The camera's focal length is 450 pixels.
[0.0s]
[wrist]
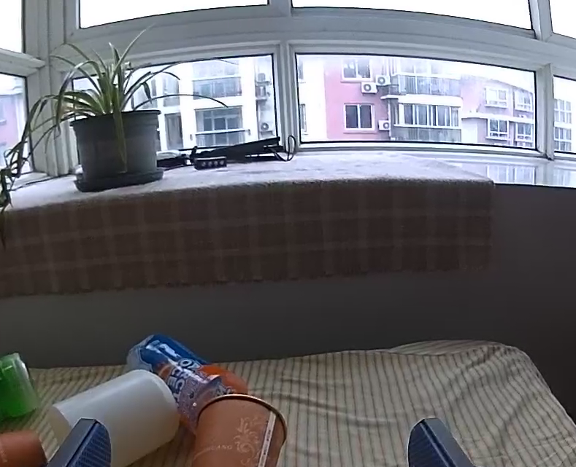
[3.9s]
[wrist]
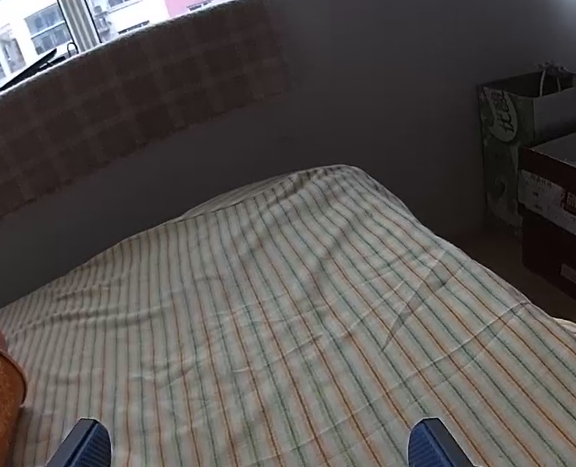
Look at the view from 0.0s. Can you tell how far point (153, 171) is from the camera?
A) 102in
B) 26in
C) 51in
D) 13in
B)
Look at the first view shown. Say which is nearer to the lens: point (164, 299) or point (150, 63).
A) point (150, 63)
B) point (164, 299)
B)
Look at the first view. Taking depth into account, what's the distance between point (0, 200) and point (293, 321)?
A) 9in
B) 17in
B)
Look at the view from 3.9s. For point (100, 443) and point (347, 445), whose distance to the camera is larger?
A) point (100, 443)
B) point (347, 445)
B)
